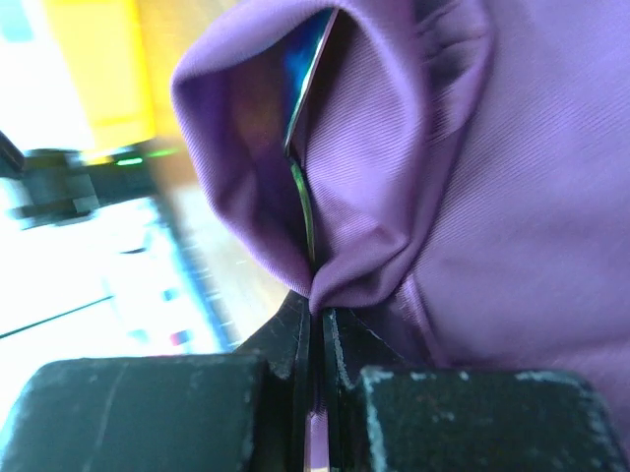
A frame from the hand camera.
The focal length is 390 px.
### left/right distance from the fingertips to the cloth @ 467,147
Answer in metres. Answer in a sentence.
The off-center distance of the cloth @ 467,147 from the gripper centerline is 0.031 m to the right.

